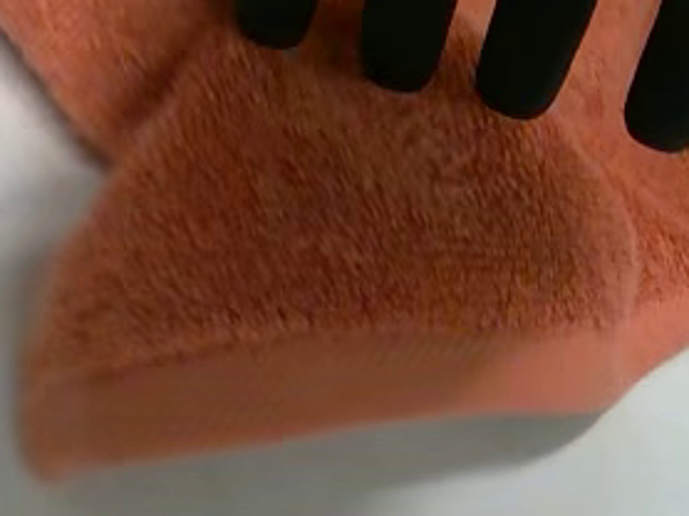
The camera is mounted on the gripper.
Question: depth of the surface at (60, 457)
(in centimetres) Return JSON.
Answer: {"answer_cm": 15.1}

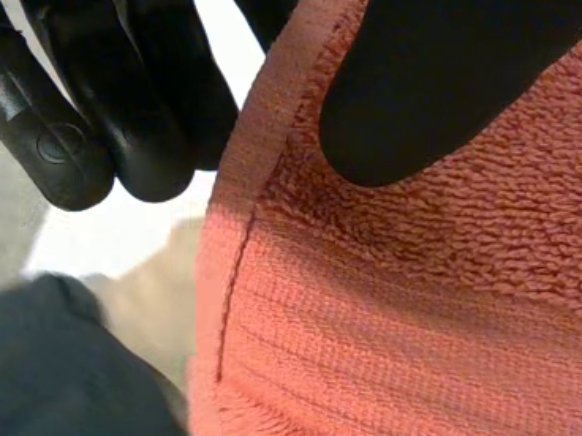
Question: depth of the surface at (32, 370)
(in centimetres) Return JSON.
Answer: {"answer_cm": 25.8}

